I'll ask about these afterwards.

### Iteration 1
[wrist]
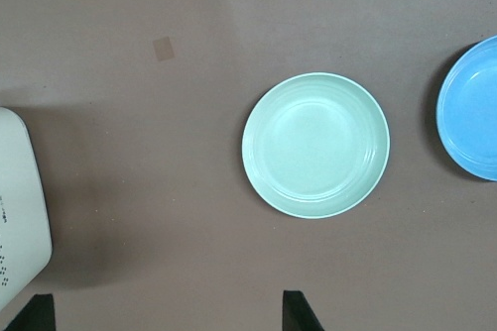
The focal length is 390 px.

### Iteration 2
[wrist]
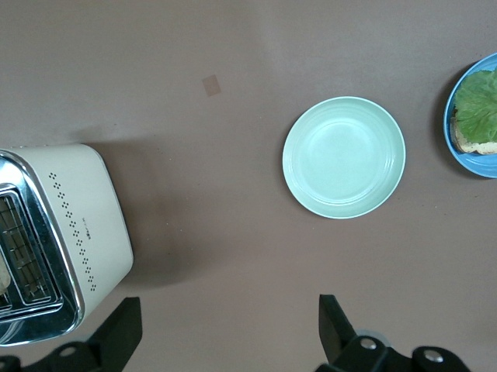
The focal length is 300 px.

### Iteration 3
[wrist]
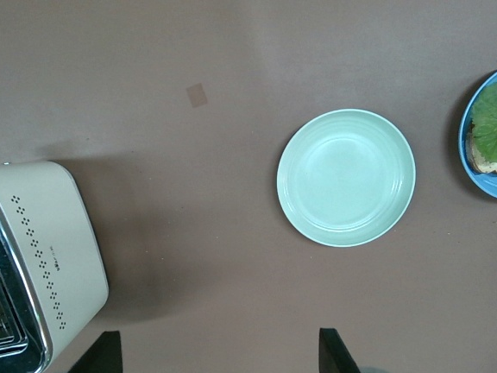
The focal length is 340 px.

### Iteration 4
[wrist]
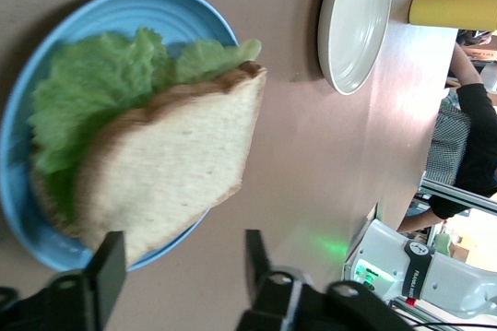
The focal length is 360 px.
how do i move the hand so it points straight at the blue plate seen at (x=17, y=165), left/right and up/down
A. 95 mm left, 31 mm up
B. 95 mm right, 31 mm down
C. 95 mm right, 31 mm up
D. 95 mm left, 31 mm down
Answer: A
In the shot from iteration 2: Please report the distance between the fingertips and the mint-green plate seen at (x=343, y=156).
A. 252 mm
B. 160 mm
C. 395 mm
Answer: C
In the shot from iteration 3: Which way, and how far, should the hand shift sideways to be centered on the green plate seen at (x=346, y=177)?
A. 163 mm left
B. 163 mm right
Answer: B
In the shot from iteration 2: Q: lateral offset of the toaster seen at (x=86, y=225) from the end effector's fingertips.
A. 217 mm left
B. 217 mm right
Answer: A
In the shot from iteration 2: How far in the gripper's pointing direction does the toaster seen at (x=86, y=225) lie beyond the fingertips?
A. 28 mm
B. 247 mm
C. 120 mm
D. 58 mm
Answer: B
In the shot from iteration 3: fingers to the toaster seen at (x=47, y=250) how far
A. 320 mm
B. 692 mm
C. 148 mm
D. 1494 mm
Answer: A
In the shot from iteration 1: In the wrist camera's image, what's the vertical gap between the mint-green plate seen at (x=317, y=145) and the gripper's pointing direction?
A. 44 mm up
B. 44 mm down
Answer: A
